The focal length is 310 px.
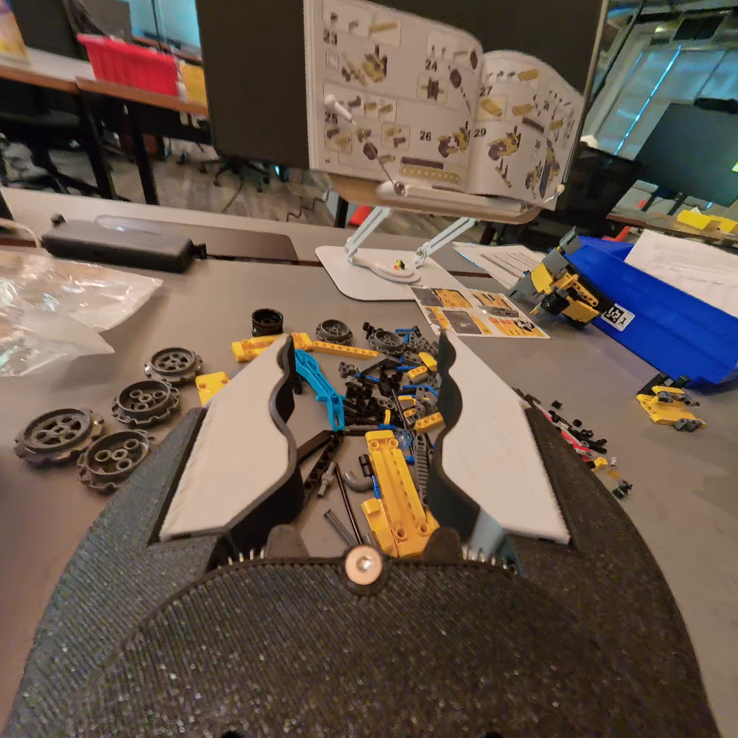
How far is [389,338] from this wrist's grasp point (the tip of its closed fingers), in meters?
0.188

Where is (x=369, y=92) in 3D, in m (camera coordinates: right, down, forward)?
(0.001, -0.250, 0.281)

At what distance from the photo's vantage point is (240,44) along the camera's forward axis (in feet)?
0.770

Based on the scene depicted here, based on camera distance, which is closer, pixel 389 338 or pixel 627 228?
pixel 389 338

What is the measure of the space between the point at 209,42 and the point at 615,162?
2224 millimetres

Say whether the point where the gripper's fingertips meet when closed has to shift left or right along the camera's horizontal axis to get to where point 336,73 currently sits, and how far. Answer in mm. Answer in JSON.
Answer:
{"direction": "left", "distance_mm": 28}

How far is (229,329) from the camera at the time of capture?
0.309m

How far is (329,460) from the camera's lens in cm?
21.8

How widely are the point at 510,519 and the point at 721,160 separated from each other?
6440 millimetres

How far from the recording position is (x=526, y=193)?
387mm

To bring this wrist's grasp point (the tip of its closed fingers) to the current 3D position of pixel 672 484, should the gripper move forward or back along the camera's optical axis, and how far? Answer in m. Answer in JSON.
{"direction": "forward", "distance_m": 0.132}

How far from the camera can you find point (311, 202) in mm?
3247

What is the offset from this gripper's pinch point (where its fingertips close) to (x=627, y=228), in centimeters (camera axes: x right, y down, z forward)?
(233.9, -125.8, 265.3)

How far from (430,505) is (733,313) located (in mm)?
691

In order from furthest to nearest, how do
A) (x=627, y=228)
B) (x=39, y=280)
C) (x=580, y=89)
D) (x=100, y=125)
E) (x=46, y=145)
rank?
(x=627, y=228) > (x=46, y=145) > (x=100, y=125) > (x=580, y=89) > (x=39, y=280)

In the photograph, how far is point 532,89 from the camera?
0.334 metres

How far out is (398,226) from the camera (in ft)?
10.702

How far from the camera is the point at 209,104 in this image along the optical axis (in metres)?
0.236

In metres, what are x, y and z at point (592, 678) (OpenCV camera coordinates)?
(0.029, 0.041, 0.041)

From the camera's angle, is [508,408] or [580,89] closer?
[508,408]

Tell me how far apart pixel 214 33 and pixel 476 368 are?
12.24 inches

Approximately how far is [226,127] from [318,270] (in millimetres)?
216

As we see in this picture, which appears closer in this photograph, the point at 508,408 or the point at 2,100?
the point at 508,408

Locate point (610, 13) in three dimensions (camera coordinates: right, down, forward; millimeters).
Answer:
(3566, -5251, 4571)

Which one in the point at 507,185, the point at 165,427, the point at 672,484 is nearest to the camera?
the point at 165,427

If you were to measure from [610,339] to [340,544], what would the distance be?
21.18 inches

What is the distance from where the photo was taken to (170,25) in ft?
12.036
